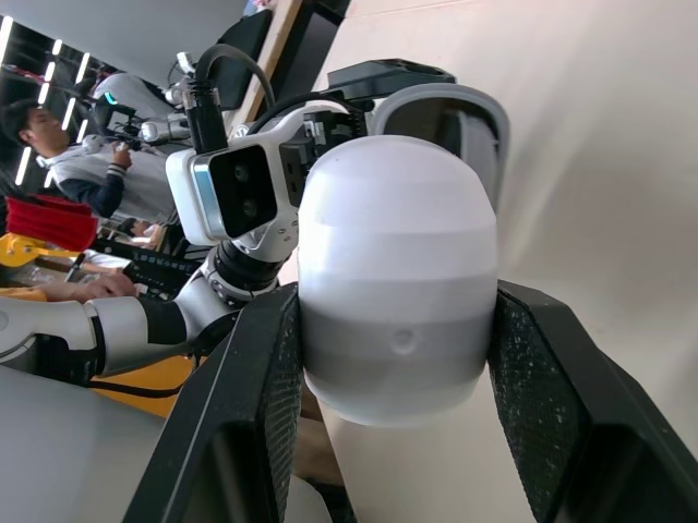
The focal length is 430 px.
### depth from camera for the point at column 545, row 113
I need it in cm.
25.9 cm

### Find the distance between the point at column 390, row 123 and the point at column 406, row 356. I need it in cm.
10.6 cm

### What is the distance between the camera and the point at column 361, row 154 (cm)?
9.1 cm

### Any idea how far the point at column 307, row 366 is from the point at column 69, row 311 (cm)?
33.4 cm

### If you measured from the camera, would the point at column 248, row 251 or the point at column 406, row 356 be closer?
the point at column 406, row 356

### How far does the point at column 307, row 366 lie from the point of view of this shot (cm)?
9.2 cm

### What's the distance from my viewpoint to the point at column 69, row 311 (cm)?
34.3 cm

